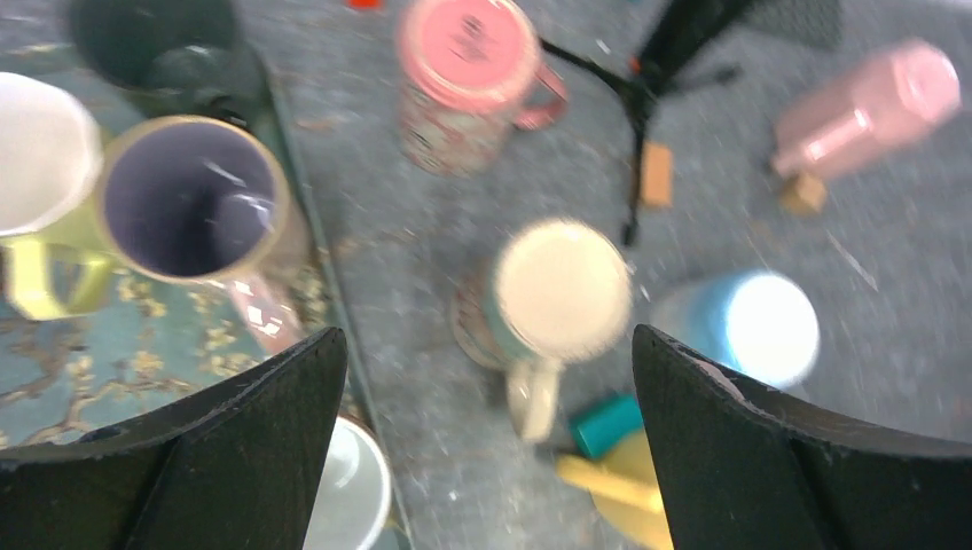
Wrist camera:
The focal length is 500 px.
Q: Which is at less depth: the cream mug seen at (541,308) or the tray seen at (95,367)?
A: Of the cream mug seen at (541,308) and the tray seen at (95,367), the shallower in depth is the cream mug.
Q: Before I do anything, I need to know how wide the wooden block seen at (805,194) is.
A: A grasp on the wooden block seen at (805,194) requires a jaw opening of about 0.035m.
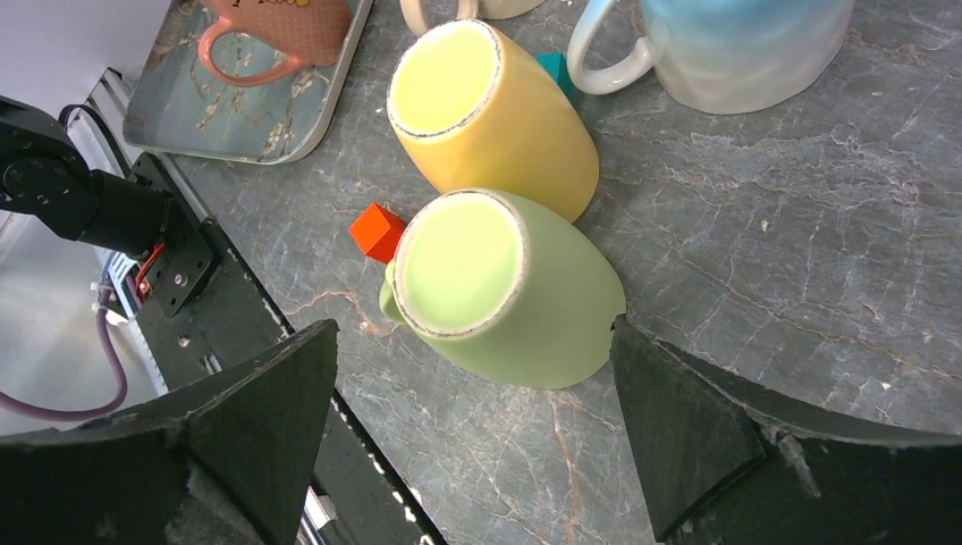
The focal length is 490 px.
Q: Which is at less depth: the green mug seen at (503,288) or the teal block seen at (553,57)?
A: Of the green mug seen at (503,288) and the teal block seen at (553,57), the shallower in depth is the green mug.
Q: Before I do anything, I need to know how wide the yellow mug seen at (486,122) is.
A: A grasp on the yellow mug seen at (486,122) requires a jaw opening of about 0.070m.
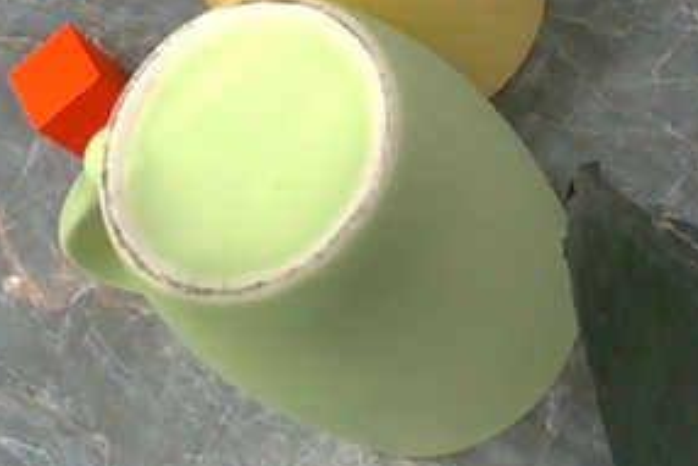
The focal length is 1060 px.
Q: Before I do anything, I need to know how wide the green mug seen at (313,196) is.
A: A grasp on the green mug seen at (313,196) requires a jaw opening of about 0.070m.
